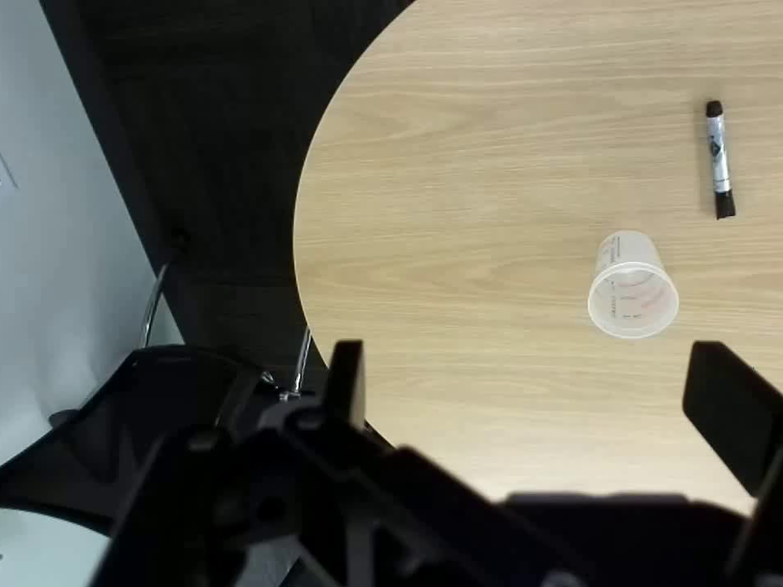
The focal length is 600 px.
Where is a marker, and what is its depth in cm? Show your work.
Pixel: (717, 155)
Opposite edges: (712, 99), (726, 218)
Span in the image = sqrt((726 - 712)**2 + (218 - 99)**2) = 120 px
True span ~ 13.3 cm
Distance from the camera = focal length * true span / span in the image = 600 * 13.3 / 120 = 66.5 cm
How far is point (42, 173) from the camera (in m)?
1.438
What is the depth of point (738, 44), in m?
0.587
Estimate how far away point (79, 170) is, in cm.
155.4
